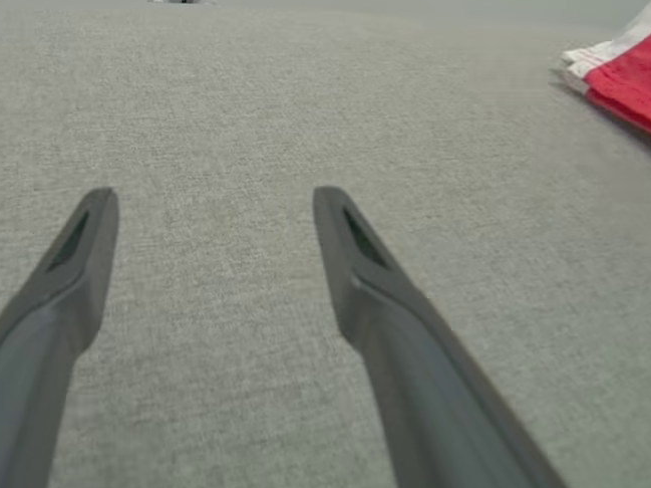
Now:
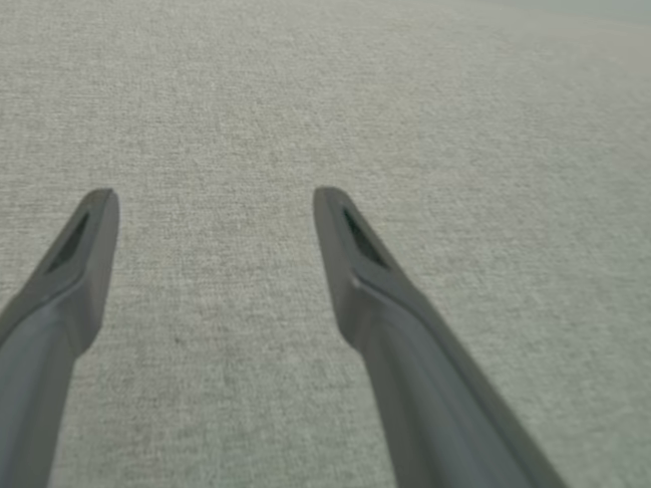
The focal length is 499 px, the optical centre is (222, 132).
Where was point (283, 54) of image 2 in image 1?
[183, 96]
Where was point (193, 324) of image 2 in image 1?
[67, 447]
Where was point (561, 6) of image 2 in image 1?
[471, 9]
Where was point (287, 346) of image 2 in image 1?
[180, 457]
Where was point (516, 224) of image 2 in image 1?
[430, 262]
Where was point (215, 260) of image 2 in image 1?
[96, 359]
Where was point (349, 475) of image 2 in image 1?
out of view
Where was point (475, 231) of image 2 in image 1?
hidden
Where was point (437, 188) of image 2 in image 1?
hidden
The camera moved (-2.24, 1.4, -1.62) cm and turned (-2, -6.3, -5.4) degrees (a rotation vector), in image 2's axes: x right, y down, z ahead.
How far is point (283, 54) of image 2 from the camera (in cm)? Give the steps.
Same point in image 1: (183, 96)
Lens distortion: small
Corrected for the turn = (183, 96) rotated by (2, 6.3, 5.4) degrees = (242, 78)
Parallax in x = 242 - 283 = -41 px
Pixels from centre = 242 - 222 = 20 px
Depth = (focal length · move right - pixels from centre · move ahead) / parallax = (499 · (-2.24) - 20 · (-1.62)) / (-41) = (-1117.76 - (-32.4)) / (-41) = -1085.36 / (-41) = 26.5 cm
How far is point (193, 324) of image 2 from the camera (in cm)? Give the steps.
Same point in image 1: (67, 447)
Lens distortion: small
Corrected for the turn = (67, 447) rotated by (2, 6.3, 5.4) degrees = (101, 402)
Parallax in x = 101 - 193 = -92 px
Pixels from centre = 101 - 222 = -121 px
Depth = (focal length · move right - pixels from centre · move ahead) / parallax = (499 · (-2.24) - (-121) · (-1.62)) / (-92) = (-1117.76 - 196.02) / (-92) = -1313.78 / (-92) = 14.3 cm
